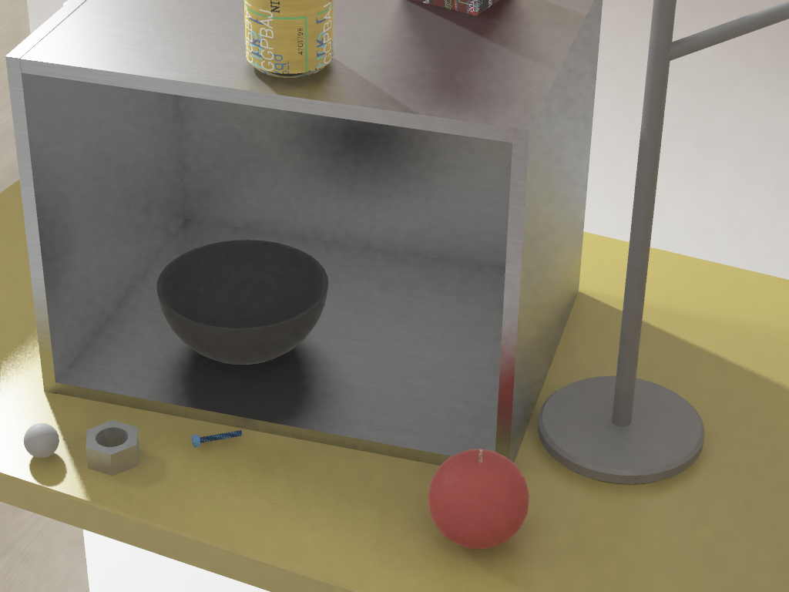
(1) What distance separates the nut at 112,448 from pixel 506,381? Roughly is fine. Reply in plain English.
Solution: Somewhere around 0.3 metres.
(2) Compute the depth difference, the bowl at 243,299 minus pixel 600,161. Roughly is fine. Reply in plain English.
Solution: Estimated -2.0 metres.
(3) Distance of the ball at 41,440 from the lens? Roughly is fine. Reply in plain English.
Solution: The depth is 1.3 metres.
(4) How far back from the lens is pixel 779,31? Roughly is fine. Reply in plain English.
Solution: Close to 4.1 metres.
